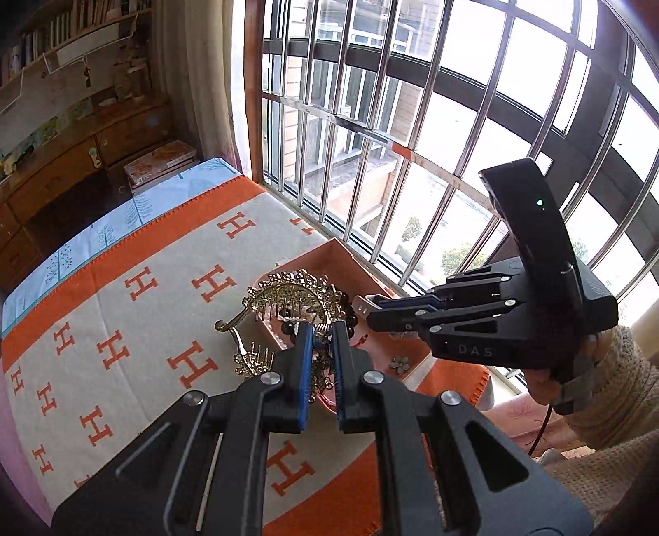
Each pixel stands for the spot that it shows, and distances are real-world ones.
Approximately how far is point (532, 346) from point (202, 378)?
0.944 feet

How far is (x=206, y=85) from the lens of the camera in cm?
50.7

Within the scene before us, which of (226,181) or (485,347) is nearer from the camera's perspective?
(485,347)

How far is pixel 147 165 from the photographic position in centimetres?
66.5

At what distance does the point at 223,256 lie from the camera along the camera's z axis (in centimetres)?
33.8

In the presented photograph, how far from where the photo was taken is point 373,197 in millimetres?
687

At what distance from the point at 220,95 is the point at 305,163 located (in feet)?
1.236

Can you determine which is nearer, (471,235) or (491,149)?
(491,149)

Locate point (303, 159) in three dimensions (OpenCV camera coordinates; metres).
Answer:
(-0.065, -0.330, 0.801)

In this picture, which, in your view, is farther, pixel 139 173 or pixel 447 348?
pixel 139 173

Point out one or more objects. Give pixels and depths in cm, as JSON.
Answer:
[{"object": "gold hair ornament", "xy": [288, 297], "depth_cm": 13.7}]

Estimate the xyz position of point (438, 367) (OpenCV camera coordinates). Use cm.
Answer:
(13.9, 13.2, 26.1)

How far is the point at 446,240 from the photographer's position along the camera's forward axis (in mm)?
566

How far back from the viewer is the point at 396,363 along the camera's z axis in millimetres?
254

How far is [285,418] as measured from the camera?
6.6cm

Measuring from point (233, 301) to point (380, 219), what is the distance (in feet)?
1.798

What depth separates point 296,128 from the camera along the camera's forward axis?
812 mm

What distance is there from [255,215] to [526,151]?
0.504 m
